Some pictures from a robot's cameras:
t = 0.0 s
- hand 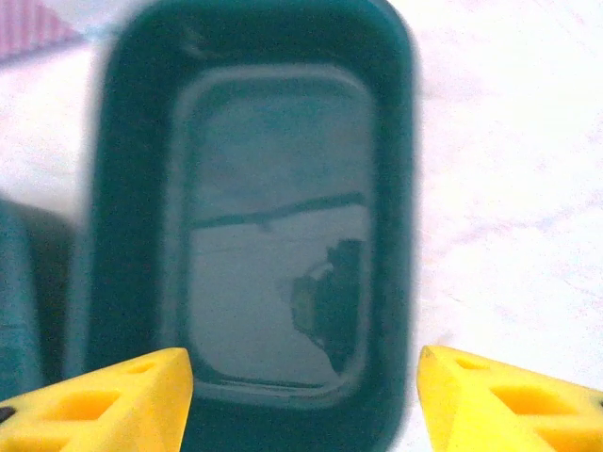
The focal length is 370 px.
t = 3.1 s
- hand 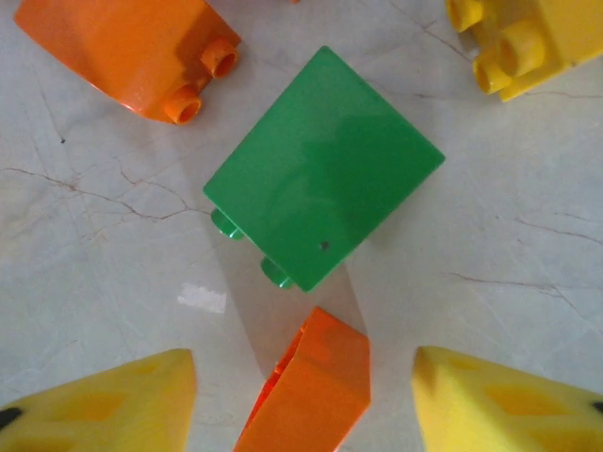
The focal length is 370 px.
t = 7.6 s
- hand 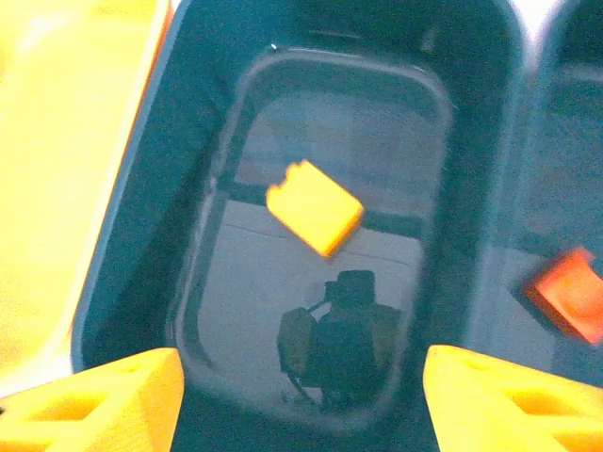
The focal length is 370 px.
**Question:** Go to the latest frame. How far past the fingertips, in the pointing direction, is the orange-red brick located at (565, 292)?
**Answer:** 3.1 inches

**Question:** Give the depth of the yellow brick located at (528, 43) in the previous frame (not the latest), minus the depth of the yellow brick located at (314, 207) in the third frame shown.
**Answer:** -4.7 inches

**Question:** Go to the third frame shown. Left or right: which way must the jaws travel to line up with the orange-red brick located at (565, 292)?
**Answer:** right

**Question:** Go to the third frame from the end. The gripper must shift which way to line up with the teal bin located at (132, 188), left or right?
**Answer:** left

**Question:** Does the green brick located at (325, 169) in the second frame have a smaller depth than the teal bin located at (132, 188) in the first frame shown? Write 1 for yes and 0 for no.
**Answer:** 1

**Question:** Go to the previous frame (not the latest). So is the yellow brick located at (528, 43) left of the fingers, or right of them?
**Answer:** right

